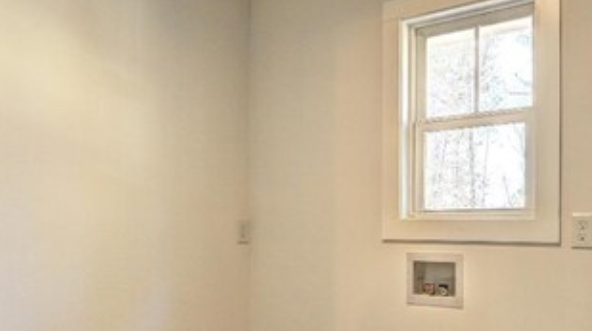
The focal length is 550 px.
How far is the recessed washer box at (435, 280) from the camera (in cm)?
233.6
